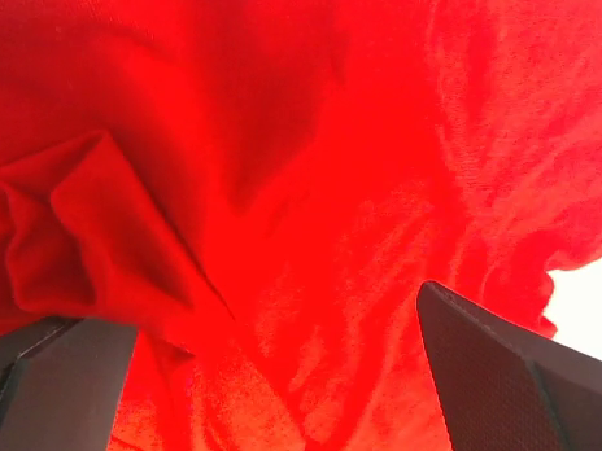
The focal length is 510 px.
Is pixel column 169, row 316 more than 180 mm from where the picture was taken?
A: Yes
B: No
B

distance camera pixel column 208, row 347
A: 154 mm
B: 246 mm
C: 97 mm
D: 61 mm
A

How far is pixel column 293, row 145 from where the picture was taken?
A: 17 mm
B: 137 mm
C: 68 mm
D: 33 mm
B

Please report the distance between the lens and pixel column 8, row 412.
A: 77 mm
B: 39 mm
A

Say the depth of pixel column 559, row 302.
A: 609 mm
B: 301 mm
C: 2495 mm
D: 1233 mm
B

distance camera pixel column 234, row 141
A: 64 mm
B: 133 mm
B

